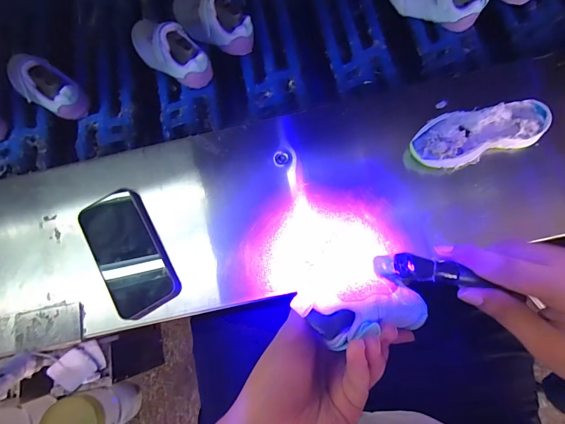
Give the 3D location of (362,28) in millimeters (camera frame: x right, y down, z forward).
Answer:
(133, -303, 534)

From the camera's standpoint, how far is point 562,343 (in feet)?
0.660

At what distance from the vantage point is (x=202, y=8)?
1.627ft

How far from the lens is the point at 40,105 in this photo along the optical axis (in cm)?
54.0

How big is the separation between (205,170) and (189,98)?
15.1 cm

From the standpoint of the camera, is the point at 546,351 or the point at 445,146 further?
the point at 445,146

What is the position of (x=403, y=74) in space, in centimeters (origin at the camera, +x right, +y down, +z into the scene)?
(19.1, -21.6, 50.6)

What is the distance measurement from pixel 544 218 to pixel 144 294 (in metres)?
0.661

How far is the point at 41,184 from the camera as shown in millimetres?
482

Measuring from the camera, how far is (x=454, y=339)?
0.450m

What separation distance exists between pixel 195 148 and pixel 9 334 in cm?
33.8

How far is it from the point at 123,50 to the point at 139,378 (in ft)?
3.404

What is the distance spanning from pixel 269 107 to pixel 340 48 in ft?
0.512

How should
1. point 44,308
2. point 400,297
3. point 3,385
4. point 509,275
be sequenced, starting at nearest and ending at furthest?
point 509,275 → point 400,297 → point 3,385 → point 44,308

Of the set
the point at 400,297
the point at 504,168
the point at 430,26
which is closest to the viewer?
the point at 400,297

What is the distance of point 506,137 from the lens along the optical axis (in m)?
0.403

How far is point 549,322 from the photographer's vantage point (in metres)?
0.212

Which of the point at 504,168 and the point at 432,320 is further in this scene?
the point at 504,168

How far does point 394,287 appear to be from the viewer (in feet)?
0.747

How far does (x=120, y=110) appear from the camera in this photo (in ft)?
1.798

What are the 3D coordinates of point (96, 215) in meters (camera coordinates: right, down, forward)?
(-0.248, 0.005, 0.447)

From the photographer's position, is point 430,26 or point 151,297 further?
point 430,26

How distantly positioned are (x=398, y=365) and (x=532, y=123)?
0.377 m
